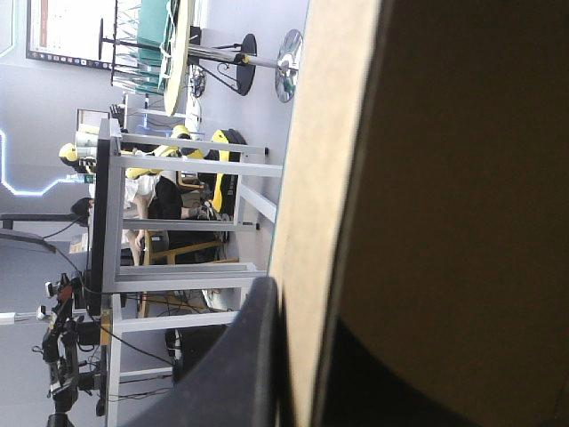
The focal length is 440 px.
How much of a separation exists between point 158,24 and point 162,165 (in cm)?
158.6

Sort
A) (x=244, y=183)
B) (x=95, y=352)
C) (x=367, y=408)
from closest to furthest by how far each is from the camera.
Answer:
(x=367, y=408) → (x=95, y=352) → (x=244, y=183)

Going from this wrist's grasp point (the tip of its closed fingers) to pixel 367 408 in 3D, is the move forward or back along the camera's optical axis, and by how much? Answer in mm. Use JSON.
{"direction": "back", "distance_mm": 59}

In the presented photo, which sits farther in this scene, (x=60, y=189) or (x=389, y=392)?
(x=60, y=189)

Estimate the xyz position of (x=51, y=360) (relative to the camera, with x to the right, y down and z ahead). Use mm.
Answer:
(-1172, 865, 2267)

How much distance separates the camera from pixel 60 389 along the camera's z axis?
7.517 feet

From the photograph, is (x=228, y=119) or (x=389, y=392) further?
(x=228, y=119)

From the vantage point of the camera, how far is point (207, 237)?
4.376m

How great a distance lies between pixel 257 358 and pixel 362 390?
19mm

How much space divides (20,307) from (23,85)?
7.830ft

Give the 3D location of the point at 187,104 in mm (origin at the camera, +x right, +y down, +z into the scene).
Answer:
(-1145, -1062, 5377)

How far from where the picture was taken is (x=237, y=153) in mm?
3778

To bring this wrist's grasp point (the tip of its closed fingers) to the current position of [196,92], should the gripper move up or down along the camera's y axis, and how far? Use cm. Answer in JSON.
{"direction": "up", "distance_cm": 120.1}

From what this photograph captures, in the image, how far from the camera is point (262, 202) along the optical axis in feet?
10.381

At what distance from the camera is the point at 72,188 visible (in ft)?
16.188

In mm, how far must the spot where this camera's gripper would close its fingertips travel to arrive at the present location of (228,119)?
4233

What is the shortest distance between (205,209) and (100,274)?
7.407 ft

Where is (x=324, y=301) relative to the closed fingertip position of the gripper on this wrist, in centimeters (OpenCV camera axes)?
(0.6, -1.1, -3.9)

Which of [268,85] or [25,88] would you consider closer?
[268,85]

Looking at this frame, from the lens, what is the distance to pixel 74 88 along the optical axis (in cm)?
507.9

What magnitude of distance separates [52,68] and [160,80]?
2.534 m

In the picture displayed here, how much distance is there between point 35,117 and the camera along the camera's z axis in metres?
4.851

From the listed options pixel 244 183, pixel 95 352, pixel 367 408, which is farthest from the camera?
pixel 244 183

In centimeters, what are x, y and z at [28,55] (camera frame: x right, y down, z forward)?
(-277.2, -149.1, 487.3)

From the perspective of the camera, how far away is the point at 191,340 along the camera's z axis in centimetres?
327.1

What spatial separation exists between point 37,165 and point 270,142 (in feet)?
9.747

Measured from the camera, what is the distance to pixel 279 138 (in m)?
3.148
